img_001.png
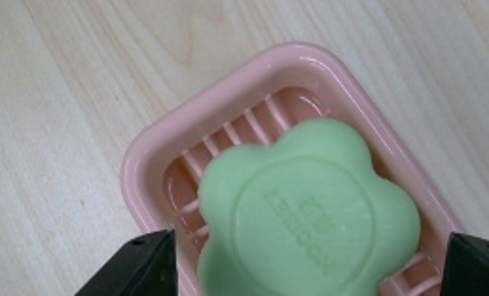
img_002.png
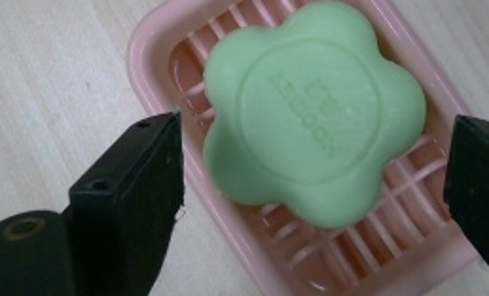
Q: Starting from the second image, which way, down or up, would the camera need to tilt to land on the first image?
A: up
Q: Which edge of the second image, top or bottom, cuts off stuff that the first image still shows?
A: top
